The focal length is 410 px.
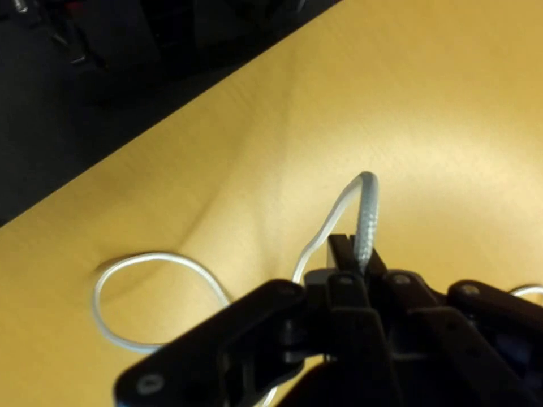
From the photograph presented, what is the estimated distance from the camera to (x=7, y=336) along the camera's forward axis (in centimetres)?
36.0

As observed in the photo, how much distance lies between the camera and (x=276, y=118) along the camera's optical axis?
36.8 cm

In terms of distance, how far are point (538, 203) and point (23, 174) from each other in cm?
133.4

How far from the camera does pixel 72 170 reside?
4.221 feet

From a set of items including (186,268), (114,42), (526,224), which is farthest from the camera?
(114,42)

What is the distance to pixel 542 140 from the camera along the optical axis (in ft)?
1.35

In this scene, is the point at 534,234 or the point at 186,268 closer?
the point at 186,268

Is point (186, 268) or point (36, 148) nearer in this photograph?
point (186, 268)

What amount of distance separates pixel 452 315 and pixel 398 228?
1.029 ft

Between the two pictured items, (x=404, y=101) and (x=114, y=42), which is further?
(x=114, y=42)

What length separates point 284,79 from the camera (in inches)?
14.32

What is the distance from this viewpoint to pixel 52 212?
350mm

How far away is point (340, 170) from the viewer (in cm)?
38.6

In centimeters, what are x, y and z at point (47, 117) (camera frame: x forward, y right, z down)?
(124.6, -66.9, -25.7)

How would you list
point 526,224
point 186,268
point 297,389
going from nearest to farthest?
point 297,389, point 186,268, point 526,224

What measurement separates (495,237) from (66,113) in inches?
48.03

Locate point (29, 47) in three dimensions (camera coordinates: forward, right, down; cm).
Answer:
(120.4, -69.7, -45.0)

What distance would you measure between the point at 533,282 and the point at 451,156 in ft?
0.56

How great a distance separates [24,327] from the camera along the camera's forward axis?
14.22 inches

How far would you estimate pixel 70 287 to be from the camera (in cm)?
36.2

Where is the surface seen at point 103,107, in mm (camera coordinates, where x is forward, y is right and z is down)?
(1261, -507, -290)

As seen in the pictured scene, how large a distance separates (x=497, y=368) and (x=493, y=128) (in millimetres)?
379

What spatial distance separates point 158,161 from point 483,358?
313mm
